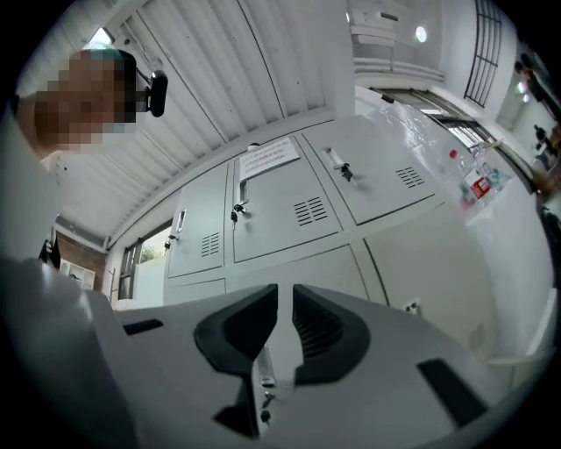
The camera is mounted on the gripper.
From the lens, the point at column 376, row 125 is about 14.9 in away.
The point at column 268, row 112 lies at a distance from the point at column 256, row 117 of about 5.6 in.
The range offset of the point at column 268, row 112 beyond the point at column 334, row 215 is 37.0 in.
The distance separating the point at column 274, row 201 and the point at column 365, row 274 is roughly 10.2 in.
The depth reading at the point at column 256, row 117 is 48.4 in.
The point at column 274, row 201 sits 13.3 in from the camera.
